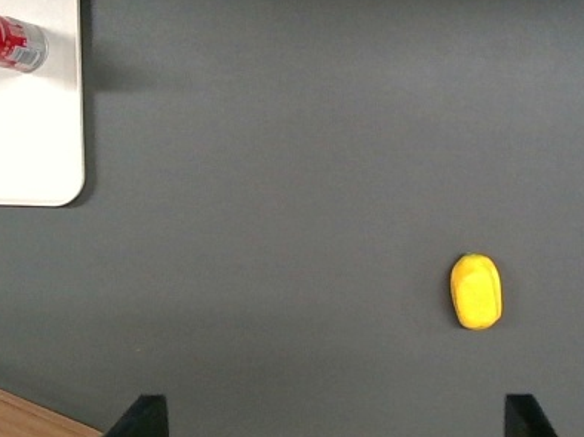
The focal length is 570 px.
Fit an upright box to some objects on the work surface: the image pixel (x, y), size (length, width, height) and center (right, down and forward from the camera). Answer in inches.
1. yellow computer mouse: [475, 279]; [2.9, 1.9, 1.7]; [7.5, 2.9, 23.1] in

